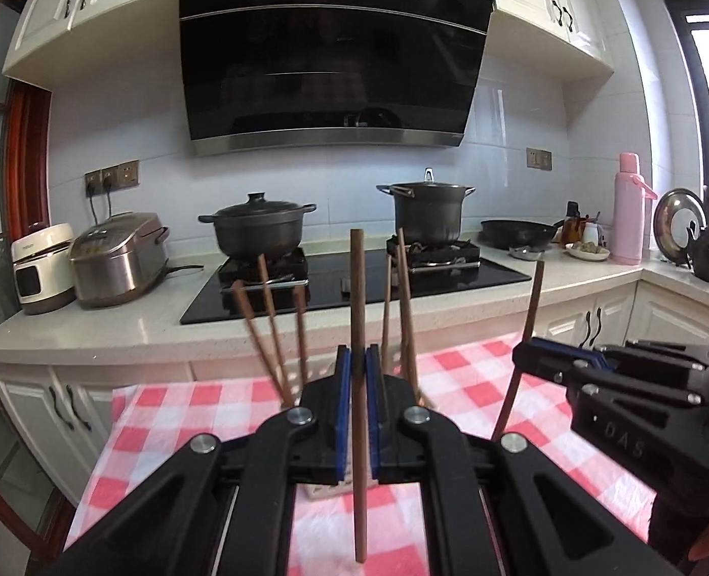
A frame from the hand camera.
Judging by depth only, is the spot at pixel (591, 327) nearer to the viewer than the spot at pixel (230, 310)?
Answer:
nope
What depth does the camera see the spot at pixel (420, 528) at? Use meters. Round it. Use a full sentence.
Answer:
In this image, the depth of the spot at pixel (420, 528) is roughly 0.25m.
The spot at pixel (409, 95) — depth? Use meters. Round it. Use a full sentence.
Answer:
The z-distance from the camera to the spot at pixel (409, 95) is 0.83m.
distance the spot at pixel (230, 310) and the spot at pixel (420, 528)
Use meters. Round it. Use a full sentence.
Answer:
The spot at pixel (230, 310) and the spot at pixel (420, 528) are 0.50m apart.
Depth estimate for the spot at pixel (325, 28), please. Use meters. Round it. Use a full sentence.
Answer:
From the look of it, the spot at pixel (325, 28) is 0.63m from the camera.
How far from the camera would you say the spot at pixel (538, 468) is? Use meters. Round it. Use a full sentence.
Answer:
The camera sees the spot at pixel (538, 468) at a depth of 0.06m.
Could you work out the distance between the spot at pixel (591, 327) and the spot at pixel (142, 78)? Use meters. Round it. Use a full sentence.
Answer:
The distance from the spot at pixel (591, 327) to the spot at pixel (142, 78) is 1.73m.
Tell me the distance from the viewpoint to the spot at pixel (142, 78). Use meters. Round it. Use a full sentence.
Answer:
The estimated depth of the spot at pixel (142, 78) from the camera is 0.74m.
